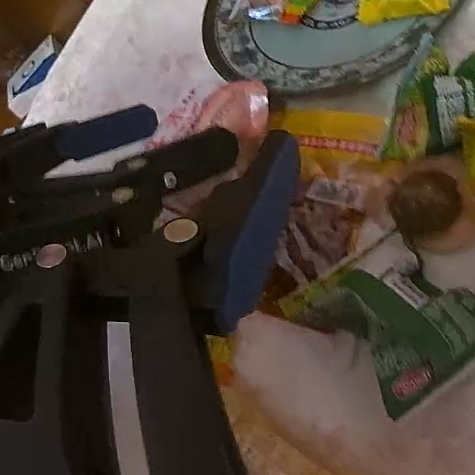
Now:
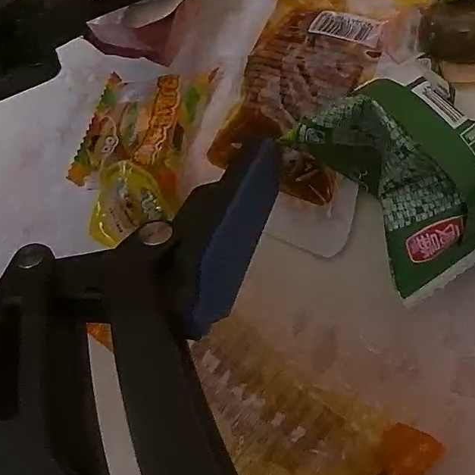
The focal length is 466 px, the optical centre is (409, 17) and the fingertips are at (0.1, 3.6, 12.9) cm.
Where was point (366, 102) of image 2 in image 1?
[348, 293]
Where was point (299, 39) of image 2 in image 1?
[299, 203]
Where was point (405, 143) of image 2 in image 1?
[380, 322]
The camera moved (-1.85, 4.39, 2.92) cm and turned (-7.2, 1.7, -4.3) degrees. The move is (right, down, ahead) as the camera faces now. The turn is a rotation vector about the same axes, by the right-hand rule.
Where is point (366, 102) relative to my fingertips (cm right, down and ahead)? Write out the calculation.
In image 1: (348, 293)
Lens distortion: too large to triangulate
Depth ≈ 11.0 cm
Right of the camera = (x - centre x) * depth / focal length = (366 - 409) * 11.0 / 466 = -1.0 cm
Down from the camera = (y - centre y) * depth / focal length = (102 - 17) * 11.0 / 466 = 2.0 cm
From the fingertips = (right, down, depth) - fingertips = (-1.0, 2.0, 11.0) - (0.1, 3.6, 12.9) = (-1.1, -1.6, -1.9) cm
If I closed now, would that point be between the fingertips? no
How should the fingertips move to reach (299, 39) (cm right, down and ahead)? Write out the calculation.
In image 1: (299, 203)
Lens distortion: too large to triangulate
Depth ≈ 16.3 cm
Right of the camera = (x - centre x) * depth / focal length = (299 - 409) * 16.3 / 466 = -3.8 cm
Down from the camera = (y - centre y) * depth / focal length = (39 - 17) * 16.3 / 466 = 0.8 cm
From the fingertips = (right, down, depth) - fingertips = (-3.8, 0.8, 16.3) - (0.1, 3.6, 12.9) = (-3.9, -2.8, 3.4) cm
If I closed now, would that point be between the fingertips? no
